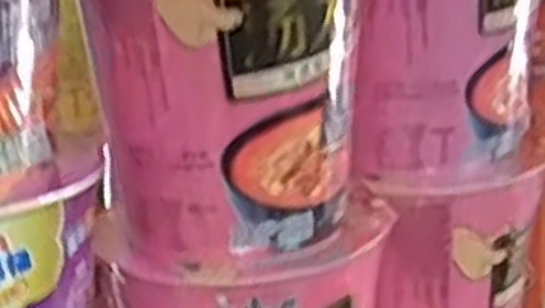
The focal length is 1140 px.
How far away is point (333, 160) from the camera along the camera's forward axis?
0.389 metres

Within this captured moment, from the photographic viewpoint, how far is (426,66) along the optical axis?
433 millimetres

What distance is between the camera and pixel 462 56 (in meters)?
0.432

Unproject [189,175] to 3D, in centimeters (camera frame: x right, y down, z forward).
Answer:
(-2.7, 0.7, 36.5)

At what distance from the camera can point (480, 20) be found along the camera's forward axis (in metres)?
0.427

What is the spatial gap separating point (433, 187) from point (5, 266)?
0.193m

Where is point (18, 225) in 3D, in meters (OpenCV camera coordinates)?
(-0.073, 0.020, 0.321)

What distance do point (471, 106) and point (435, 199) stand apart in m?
0.038

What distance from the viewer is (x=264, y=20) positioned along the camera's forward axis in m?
0.347

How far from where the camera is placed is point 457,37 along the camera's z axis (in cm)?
42.7

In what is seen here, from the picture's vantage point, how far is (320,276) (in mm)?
389

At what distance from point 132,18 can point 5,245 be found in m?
0.083

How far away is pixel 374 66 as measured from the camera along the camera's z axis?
1.428 feet

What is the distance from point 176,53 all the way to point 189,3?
0.055ft

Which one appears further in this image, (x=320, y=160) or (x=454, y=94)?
(x=454, y=94)

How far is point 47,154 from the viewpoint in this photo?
1.105ft

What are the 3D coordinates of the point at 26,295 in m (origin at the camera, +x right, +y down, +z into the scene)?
(-0.072, 0.041, 0.329)

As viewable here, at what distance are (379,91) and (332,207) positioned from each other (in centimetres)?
6.5

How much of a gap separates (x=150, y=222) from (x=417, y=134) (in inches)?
4.69
